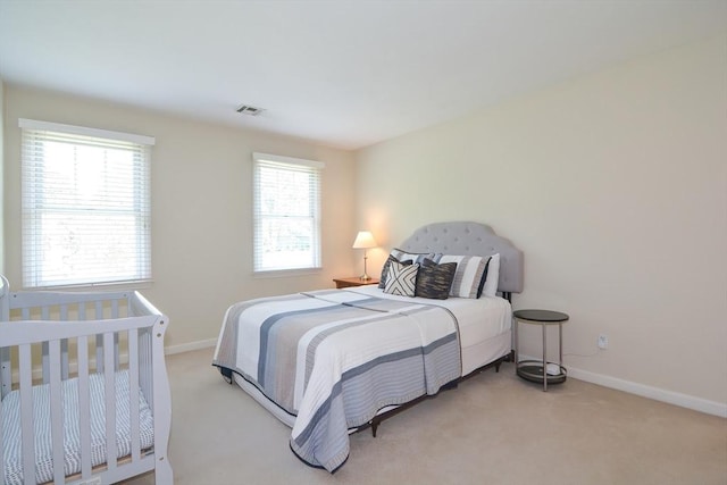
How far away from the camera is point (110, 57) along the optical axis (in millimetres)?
2559

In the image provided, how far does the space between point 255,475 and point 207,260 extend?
2708 mm

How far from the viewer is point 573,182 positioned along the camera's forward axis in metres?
3.09

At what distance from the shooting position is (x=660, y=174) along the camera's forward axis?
2637 mm

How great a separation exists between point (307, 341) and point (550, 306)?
7.55 ft

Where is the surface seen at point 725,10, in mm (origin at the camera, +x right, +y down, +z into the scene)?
(2117, -1356, 2121)

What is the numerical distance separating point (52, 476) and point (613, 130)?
153 inches

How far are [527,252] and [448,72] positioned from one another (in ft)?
5.82

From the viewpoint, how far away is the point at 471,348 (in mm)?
2777

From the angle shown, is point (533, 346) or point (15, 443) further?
point (533, 346)

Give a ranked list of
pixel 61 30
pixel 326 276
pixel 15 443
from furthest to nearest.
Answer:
pixel 326 276
pixel 61 30
pixel 15 443

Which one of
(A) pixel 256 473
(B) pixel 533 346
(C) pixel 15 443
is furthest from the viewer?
(B) pixel 533 346

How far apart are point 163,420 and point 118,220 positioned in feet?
8.93

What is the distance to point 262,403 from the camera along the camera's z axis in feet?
8.39

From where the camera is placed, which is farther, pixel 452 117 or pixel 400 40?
pixel 452 117

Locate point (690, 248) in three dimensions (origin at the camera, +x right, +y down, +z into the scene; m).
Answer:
(2.27, 0.04, 2.52)

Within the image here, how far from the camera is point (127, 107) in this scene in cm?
351

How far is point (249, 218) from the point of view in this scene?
4395 mm

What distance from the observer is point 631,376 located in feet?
9.16

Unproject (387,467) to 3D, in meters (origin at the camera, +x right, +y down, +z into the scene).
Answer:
(0.13, 1.18, 1.90)

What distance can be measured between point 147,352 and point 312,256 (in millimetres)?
3418

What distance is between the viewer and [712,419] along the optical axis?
2.36 m

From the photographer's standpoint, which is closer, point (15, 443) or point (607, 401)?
point (15, 443)
